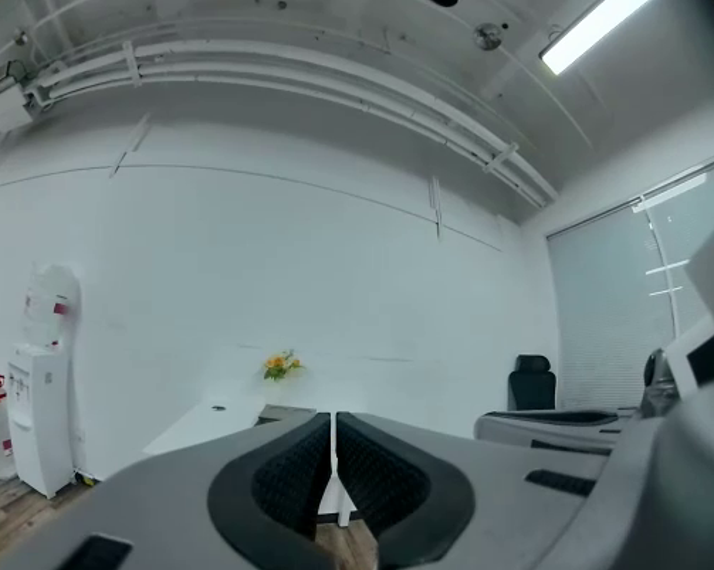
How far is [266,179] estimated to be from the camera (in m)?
1.25

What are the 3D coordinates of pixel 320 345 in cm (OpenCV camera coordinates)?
(-19.5, 32.2, 109.8)

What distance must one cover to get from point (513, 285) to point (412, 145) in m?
1.69

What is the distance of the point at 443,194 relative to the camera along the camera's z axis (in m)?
1.87

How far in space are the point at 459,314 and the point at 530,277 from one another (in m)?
1.41

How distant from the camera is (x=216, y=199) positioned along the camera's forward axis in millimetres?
1098

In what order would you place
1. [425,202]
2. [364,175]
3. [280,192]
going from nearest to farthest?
[280,192] → [364,175] → [425,202]

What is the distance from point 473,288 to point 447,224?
57.0 cm

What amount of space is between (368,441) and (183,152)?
184.0 centimetres

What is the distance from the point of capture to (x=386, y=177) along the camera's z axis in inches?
64.81

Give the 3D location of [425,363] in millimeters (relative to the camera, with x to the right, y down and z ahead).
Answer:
(453, 504, 1319)

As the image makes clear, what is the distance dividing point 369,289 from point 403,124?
1285mm

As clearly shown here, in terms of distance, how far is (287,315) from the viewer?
107.6 centimetres

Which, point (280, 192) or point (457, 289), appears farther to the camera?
point (457, 289)

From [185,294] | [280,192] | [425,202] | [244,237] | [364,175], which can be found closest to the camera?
[185,294]

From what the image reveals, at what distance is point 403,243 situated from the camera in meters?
1.51

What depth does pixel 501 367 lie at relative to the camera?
1623mm

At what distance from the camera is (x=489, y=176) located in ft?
7.84

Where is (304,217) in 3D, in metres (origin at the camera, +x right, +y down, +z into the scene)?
(-0.314, -0.418, 1.273)

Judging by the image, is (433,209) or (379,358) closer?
(379,358)

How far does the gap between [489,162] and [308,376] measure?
2.22 metres

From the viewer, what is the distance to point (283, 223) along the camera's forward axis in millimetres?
1211

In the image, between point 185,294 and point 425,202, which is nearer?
point 185,294
